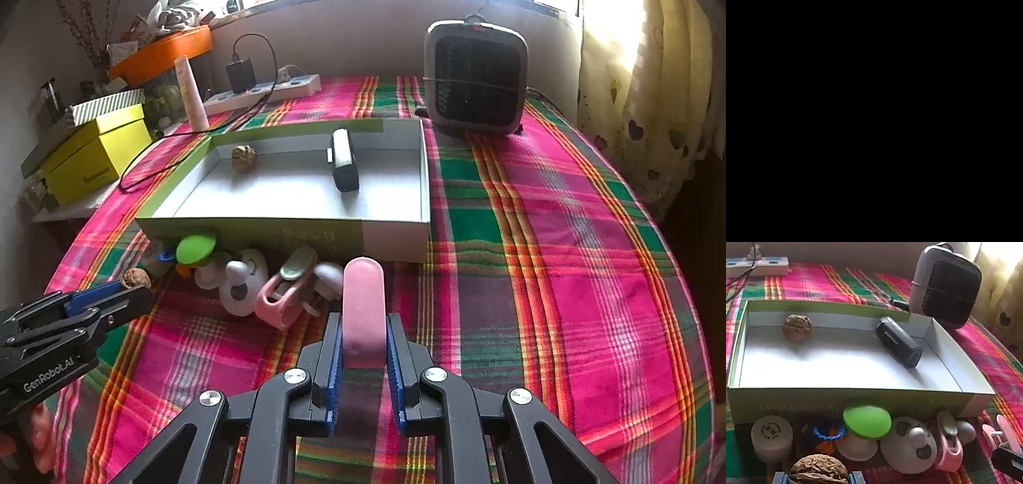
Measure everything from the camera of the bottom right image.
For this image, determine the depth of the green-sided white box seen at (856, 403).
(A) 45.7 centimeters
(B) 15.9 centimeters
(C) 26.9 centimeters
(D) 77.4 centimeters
B
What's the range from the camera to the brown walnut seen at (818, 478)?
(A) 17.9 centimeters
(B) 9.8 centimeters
B
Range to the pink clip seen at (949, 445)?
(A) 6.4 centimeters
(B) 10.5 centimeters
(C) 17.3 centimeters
C
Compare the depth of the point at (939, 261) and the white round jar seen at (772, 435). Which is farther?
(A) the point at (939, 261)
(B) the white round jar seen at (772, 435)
A
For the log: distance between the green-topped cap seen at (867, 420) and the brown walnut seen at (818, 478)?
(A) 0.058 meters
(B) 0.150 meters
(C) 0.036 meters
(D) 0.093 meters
A
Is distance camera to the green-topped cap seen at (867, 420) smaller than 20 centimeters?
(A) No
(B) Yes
B
